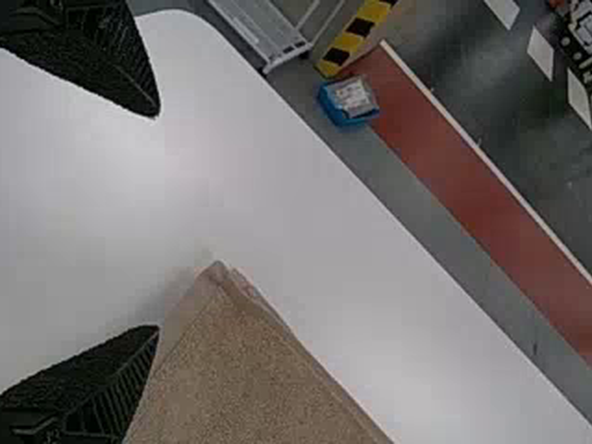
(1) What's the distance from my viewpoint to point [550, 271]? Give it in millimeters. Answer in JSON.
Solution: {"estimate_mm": 2521}
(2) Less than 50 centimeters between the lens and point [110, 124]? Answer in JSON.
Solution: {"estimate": true}
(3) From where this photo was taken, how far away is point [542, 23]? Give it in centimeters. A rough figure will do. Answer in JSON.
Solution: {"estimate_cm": 758}
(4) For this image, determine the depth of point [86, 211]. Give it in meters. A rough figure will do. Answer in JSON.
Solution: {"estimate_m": 0.27}
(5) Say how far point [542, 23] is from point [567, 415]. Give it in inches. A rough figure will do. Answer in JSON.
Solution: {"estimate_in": 372}
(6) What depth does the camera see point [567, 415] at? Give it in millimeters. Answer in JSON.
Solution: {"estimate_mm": 455}
